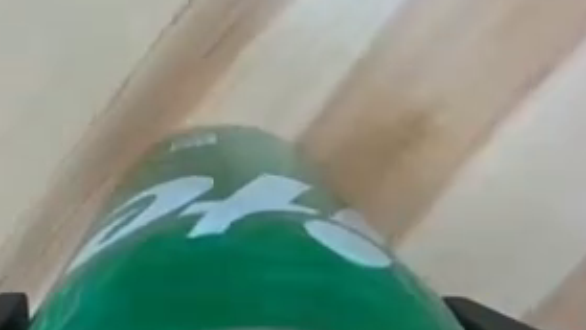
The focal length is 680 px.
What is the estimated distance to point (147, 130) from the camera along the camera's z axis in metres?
0.178

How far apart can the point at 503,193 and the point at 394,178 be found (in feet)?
0.099

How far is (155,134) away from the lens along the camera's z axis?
179mm

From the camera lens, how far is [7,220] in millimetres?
178

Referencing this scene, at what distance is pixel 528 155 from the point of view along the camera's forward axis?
0.196 meters

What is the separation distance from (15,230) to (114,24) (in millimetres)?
63

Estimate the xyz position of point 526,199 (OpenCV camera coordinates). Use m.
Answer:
(0.062, 0.010, 0.199)

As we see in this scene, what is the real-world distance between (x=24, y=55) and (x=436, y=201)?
0.118 m

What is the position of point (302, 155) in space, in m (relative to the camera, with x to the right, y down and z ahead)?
(0.002, -0.002, 0.177)

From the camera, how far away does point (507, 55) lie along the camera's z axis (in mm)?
189

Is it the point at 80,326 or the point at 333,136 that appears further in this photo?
the point at 333,136

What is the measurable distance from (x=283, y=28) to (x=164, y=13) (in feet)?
0.101

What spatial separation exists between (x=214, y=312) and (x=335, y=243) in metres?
0.019

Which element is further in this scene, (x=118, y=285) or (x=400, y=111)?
(x=400, y=111)

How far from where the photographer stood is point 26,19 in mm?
167

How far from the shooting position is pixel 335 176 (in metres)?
0.189

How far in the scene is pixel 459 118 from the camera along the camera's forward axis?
0.191 metres

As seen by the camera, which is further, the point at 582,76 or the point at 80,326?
the point at 582,76

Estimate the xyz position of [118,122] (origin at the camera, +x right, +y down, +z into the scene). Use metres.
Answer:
(-0.047, -0.011, 0.177)

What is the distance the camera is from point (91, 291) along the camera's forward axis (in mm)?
77
